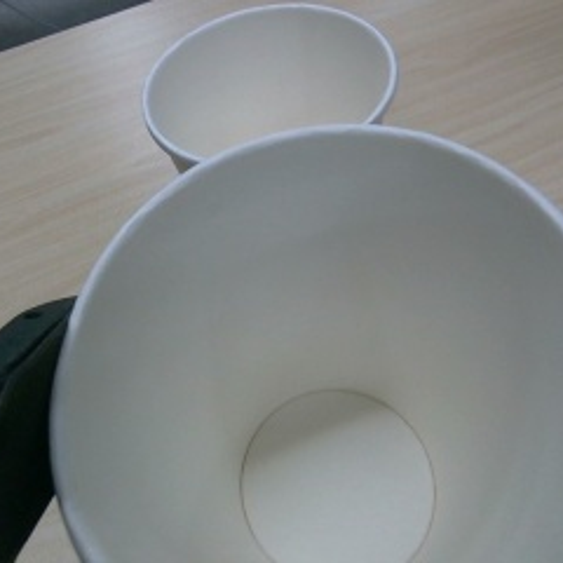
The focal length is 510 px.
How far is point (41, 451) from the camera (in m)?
0.07
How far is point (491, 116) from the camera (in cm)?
25.9
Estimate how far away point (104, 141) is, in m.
0.29
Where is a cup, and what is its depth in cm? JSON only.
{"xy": [285, 66], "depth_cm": 17.7}
